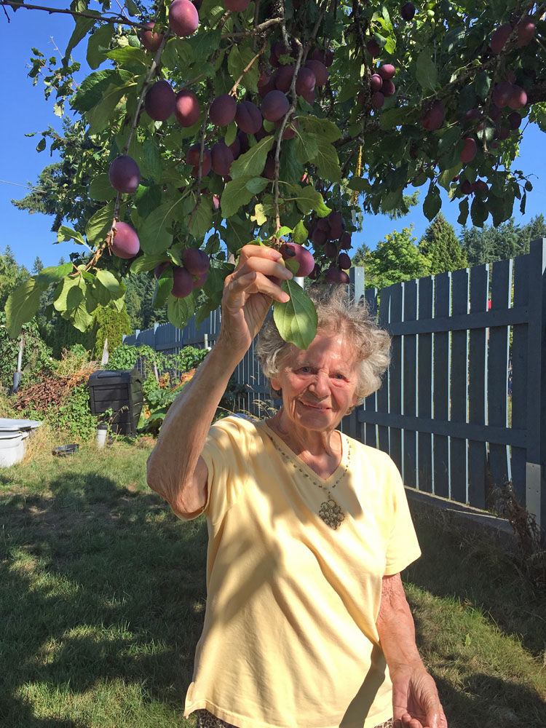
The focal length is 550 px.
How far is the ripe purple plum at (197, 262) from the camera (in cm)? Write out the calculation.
Edge pixels: (195, 248), (195, 276)
Physical span ≈ 4.8 cm
Apparent span = 276 − 248 = 28 px
Depth = focal length × physical span ÷ apparent span = 550 × 4.8 ÷ 28 = 94.3 cm
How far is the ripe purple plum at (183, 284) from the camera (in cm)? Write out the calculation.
Edge pixels: (182, 266), (182, 298)
Physical span ≈ 5.4 cm
Apparent span = 298 − 266 = 32 px
Depth = focal length × physical span ÷ apparent span = 550 × 5.4 ÷ 32 = 92.8 cm
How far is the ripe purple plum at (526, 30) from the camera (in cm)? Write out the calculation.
Edge pixels: (525, 17), (525, 45)
Physical span ≈ 8.2 cm
Apparent span = 45 − 17 = 28 px
Depth = focal length × physical span ÷ apparent span = 550 × 8.2 ÷ 28 = 161.1 cm
